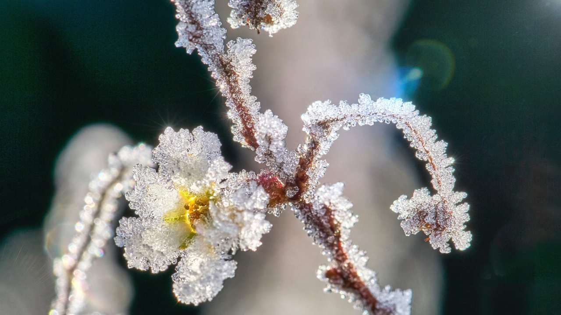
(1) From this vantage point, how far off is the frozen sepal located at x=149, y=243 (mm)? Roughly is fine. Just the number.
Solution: 37
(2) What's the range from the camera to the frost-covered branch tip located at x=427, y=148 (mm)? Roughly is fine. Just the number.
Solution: 38
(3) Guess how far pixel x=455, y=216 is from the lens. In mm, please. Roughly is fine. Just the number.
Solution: 38
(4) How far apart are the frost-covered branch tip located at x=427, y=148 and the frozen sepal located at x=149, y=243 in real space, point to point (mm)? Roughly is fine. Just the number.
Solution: 27
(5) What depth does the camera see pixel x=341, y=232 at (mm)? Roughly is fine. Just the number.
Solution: 31
